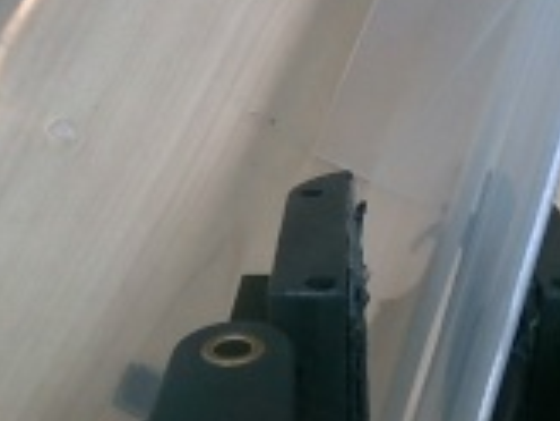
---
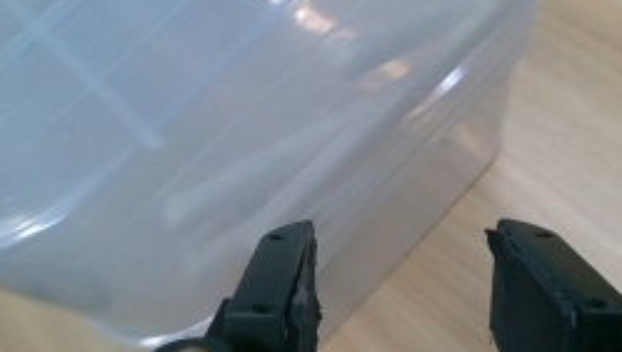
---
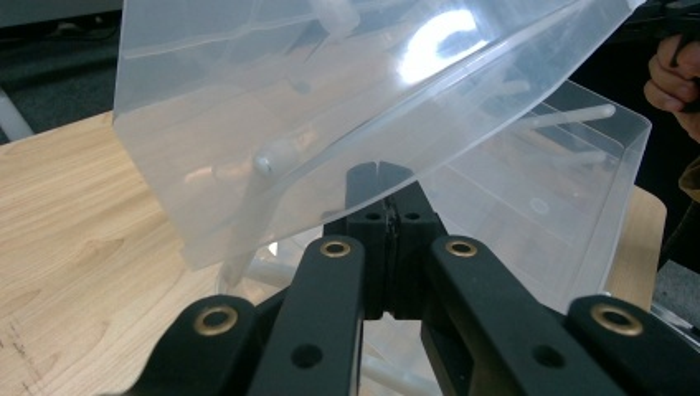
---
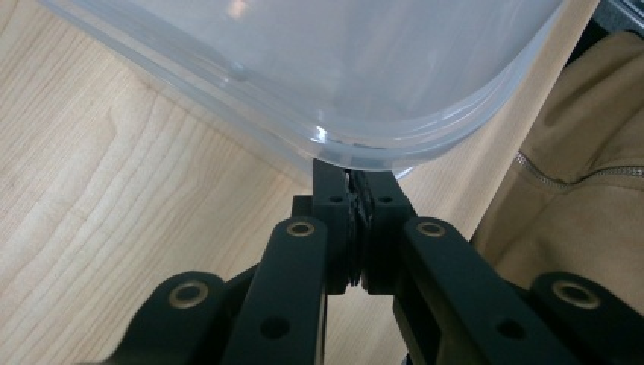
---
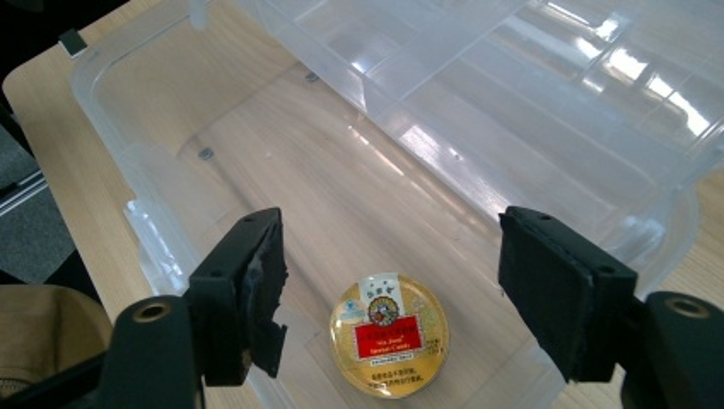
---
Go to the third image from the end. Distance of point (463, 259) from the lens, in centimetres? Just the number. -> 7.3
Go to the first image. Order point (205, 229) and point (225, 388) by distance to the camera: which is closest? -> point (225, 388)
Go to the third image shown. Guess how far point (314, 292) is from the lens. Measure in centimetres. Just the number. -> 6.4
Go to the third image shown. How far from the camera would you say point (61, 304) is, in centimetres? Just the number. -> 27.1
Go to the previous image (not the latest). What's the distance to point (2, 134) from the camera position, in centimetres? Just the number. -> 20.6
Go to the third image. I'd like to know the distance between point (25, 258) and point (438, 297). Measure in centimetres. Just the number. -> 35.5
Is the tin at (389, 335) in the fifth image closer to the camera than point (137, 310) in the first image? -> Nope.
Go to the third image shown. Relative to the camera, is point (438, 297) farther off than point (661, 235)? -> Nope.
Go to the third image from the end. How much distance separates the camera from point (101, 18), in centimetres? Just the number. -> 175.2
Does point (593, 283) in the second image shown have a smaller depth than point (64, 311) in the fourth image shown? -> Yep.
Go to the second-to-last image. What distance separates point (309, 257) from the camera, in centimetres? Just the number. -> 6.8
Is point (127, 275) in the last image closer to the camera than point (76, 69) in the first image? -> Nope.
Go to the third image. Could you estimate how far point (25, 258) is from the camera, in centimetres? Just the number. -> 29.0
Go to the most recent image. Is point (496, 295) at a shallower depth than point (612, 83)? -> Yep.
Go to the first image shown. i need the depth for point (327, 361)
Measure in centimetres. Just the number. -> 8.3
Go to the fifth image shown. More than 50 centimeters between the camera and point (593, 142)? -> Nope.
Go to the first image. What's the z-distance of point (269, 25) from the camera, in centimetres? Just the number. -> 18.6
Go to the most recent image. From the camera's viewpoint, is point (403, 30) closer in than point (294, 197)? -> Nope.
